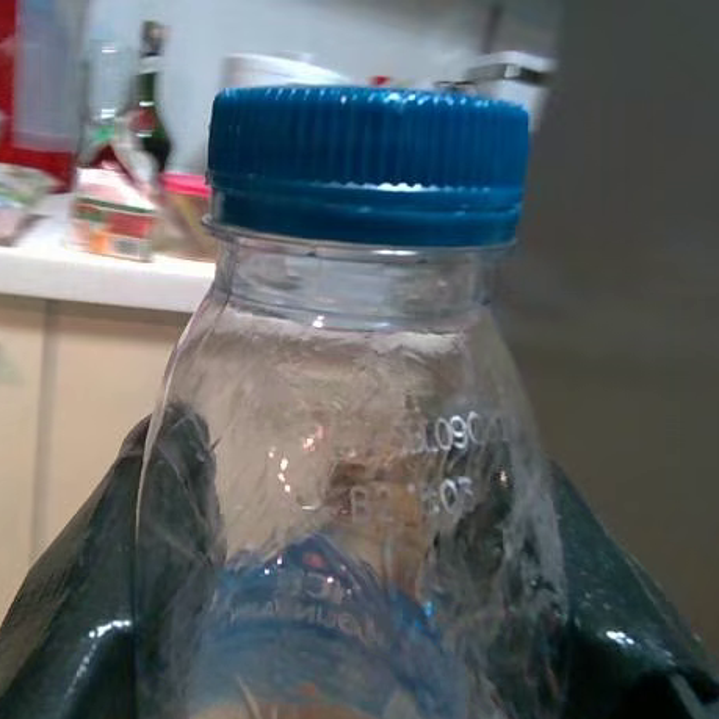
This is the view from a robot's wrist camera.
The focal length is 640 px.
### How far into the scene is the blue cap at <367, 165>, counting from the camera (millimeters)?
roughly 61 mm

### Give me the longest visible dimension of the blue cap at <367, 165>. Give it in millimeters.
roughly 33 mm

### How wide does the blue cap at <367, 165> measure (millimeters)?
roughly 15 mm

